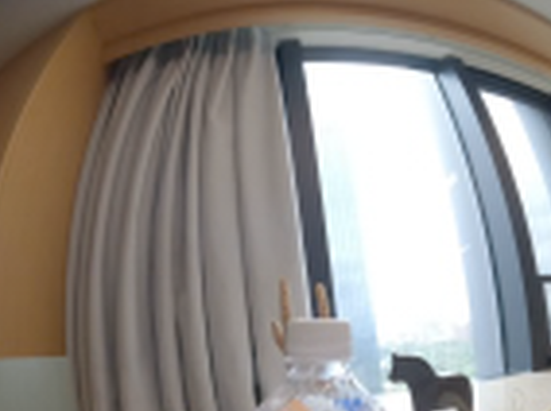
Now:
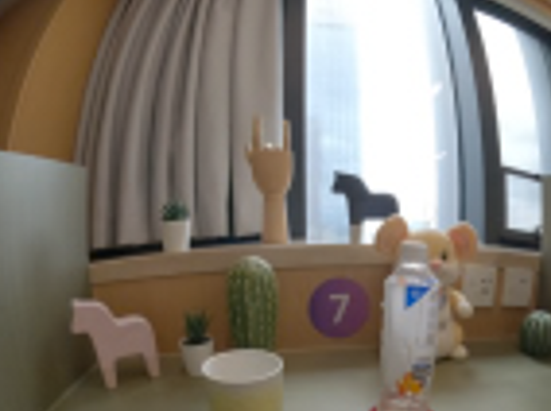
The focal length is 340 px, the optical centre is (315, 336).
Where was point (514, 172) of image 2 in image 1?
out of view
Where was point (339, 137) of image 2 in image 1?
[368, 276]
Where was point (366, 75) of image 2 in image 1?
[387, 194]
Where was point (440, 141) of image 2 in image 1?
[473, 260]
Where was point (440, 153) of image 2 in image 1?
[474, 274]
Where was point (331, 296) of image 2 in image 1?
out of view
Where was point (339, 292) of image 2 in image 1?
out of view
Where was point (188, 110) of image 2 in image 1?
[192, 263]
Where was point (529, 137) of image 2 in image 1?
out of view
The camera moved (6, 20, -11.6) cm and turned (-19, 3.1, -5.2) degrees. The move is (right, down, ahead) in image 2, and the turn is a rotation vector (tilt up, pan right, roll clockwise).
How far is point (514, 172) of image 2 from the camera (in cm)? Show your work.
In image 1: out of view, so can't triangulate
Depth by eye: about 111.5 cm
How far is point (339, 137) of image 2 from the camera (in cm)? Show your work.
In image 1: (368, 276)
Lens distortion: too large to triangulate
Depth by eye: about 107.3 cm
